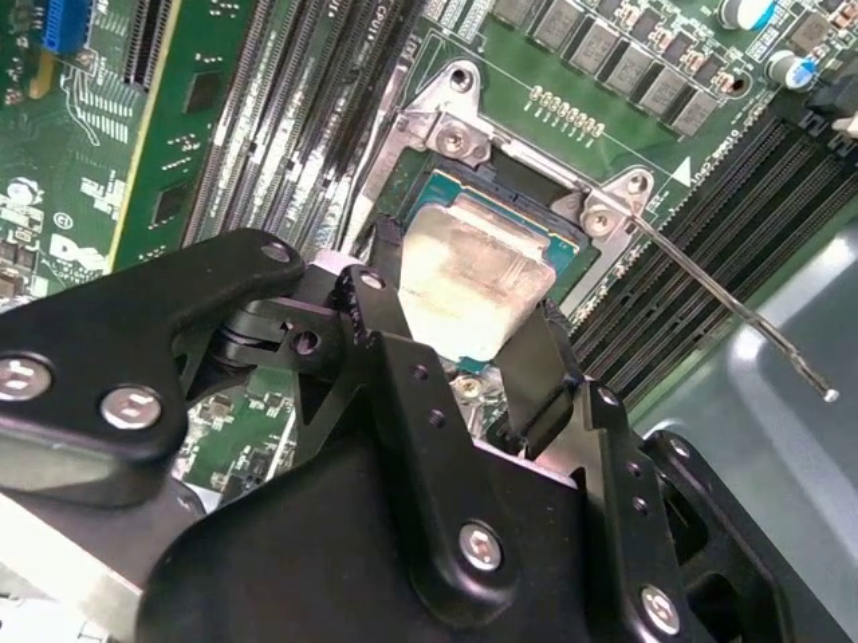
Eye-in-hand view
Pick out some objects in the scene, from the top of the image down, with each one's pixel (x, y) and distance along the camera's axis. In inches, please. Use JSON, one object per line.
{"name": "black memory slot", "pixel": [146, 30], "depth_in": 4.6}
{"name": "cylindrical capacitor", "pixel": [792, 71], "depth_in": 4.8}
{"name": "green RAM module", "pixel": [193, 74], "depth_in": 4.3}
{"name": "green motherboard", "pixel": [170, 125], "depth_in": 4.4}
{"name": "black memory slot", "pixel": [783, 180], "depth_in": 5.6}

